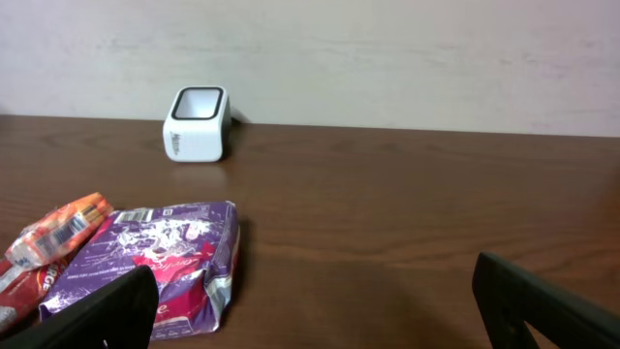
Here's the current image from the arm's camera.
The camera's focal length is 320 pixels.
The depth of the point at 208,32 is 53.6 centimetres.
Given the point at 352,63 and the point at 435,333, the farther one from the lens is the point at 352,63.
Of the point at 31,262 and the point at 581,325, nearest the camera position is the point at 581,325.
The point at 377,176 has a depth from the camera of 44.8 centimetres.
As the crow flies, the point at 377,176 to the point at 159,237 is 29.7 centimetres.
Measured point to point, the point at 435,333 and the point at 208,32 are 54.1 centimetres apart.
